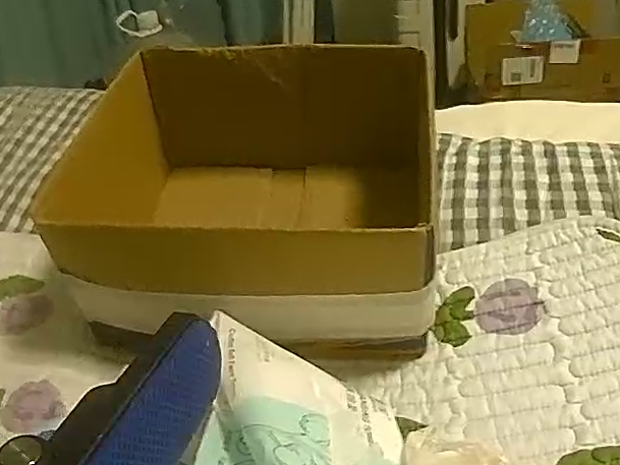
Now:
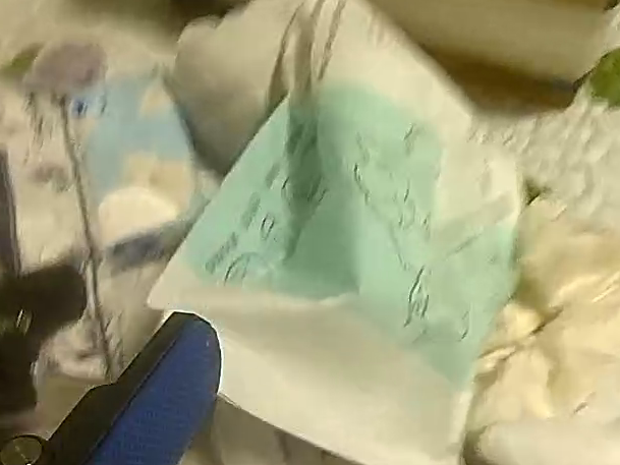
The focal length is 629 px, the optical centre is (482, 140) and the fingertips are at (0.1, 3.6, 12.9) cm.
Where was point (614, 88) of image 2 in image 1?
[455, 330]
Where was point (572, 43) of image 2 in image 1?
[410, 315]
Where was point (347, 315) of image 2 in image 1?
out of view
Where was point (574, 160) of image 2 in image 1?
[439, 395]
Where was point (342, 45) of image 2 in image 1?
[241, 369]
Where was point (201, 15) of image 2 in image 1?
[122, 346]
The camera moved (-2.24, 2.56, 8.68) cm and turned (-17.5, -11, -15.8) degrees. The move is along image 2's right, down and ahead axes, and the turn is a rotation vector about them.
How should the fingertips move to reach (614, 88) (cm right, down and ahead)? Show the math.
Match in image 1: (455, 330)
Lens distortion: too large to triangulate
Depth by eye ≈ 29.5 cm
Right of the camera = (x − centre x) × depth / focal length = (614 − 482) × 29.5 / 629 = 6.2 cm
Down from the camera = (y − centre y) × depth / focal length = (88 − 140) × 29.5 / 629 = -2.4 cm
Offset = (right, down, depth) − fingertips = (6.2, -2.4, 29.5) − (0.1, 3.6, 12.9) = (6.1, -6.0, 16.6) cm
Would the fingertips close on that exact spot? no
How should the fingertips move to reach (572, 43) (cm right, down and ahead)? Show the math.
Match in image 1: (410, 315)
Lens distortion: too large to triangulate
Depth by eye ≈ 25.9 cm
Right of the camera = (x − centre x) × depth / focal length = (572 − 482) × 25.9 / 629 = 3.7 cm
Down from the camera = (y − centre y) × depth / focal length = (43 − 140) × 25.9 / 629 = -4.0 cm
Offset = (right, down, depth) − fingertips = (3.7, -4.0, 25.9) − (0.1, 3.6, 12.9) = (3.6, -7.6, 13.0) cm
Would the fingertips close on that exact spot? no
